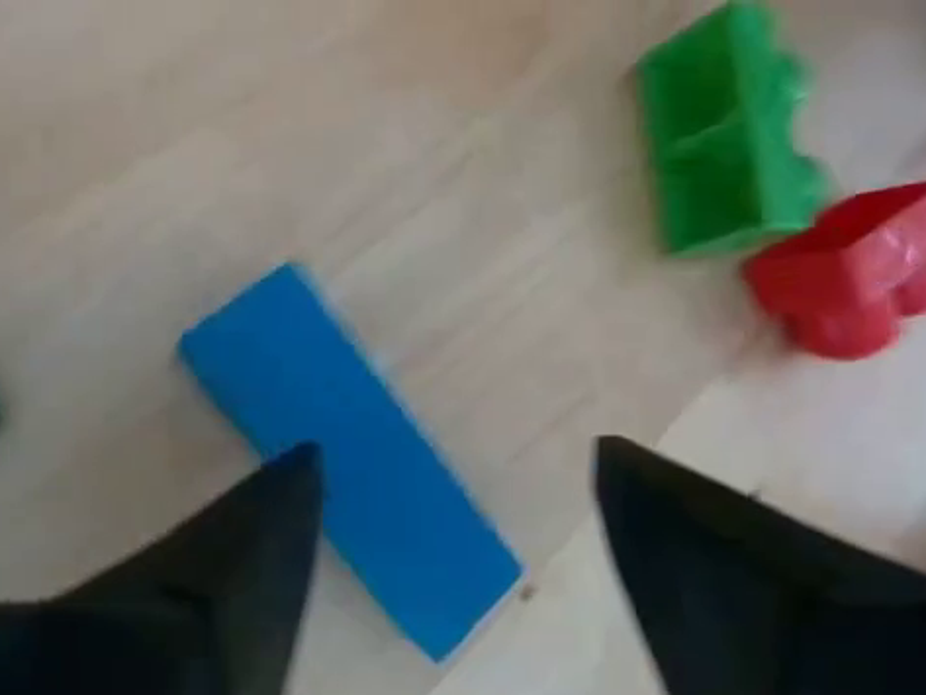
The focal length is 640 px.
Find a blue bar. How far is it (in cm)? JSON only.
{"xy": [347, 457], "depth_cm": 13.1}
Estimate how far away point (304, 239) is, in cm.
15.0
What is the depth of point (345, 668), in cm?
14.5
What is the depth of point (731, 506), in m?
0.078
